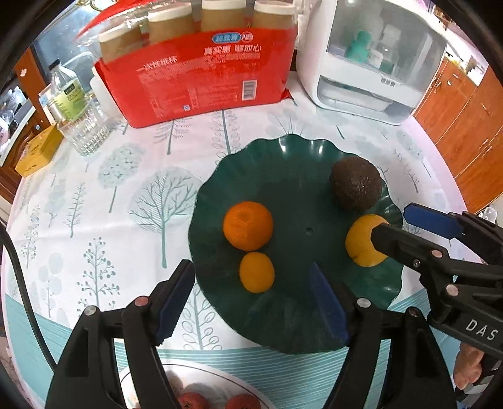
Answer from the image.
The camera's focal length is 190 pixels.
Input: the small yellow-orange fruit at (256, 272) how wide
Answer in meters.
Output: 0.031 meters.
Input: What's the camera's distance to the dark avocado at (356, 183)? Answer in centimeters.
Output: 17.0 centimeters.
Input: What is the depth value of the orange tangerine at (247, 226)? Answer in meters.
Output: 0.164 meters.
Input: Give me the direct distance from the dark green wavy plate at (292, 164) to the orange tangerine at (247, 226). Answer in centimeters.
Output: 10.7 centimeters.
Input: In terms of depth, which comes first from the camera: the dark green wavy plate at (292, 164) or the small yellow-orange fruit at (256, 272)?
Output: The small yellow-orange fruit.
